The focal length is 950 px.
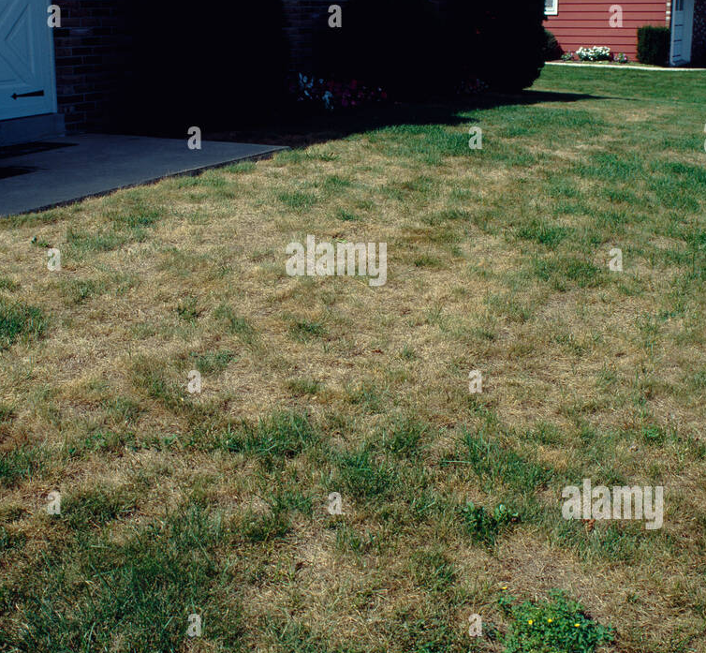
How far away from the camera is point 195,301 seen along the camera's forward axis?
5085 mm

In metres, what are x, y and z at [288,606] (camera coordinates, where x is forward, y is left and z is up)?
(2.78, 0.19, -0.82)

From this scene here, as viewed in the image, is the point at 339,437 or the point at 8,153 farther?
the point at 8,153

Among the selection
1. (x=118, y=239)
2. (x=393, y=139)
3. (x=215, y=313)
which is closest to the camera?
(x=215, y=313)

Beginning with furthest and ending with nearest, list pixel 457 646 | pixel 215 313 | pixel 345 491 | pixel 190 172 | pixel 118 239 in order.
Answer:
1. pixel 190 172
2. pixel 118 239
3. pixel 215 313
4. pixel 345 491
5. pixel 457 646

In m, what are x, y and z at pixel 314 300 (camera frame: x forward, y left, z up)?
(5.20, 0.21, 0.15)

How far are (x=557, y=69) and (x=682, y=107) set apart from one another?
11.9m

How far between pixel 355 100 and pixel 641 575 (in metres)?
10.4

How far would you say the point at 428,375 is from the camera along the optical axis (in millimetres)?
4381

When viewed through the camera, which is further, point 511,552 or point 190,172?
point 190,172

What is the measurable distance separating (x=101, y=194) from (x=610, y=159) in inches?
207

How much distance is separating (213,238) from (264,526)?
10.8ft

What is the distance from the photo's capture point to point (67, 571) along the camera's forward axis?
2866 millimetres

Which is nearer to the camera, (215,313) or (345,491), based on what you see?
(345,491)

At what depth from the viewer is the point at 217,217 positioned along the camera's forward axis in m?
6.54

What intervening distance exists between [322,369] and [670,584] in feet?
6.27

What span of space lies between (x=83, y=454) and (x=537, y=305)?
279 centimetres

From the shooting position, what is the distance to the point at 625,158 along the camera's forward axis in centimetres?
973

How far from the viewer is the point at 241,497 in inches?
131

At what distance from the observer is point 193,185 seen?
733cm

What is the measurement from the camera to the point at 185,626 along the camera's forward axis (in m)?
2.67

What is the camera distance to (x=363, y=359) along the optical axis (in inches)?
178

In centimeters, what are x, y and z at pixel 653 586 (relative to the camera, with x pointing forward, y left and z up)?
(295, -93, -80)
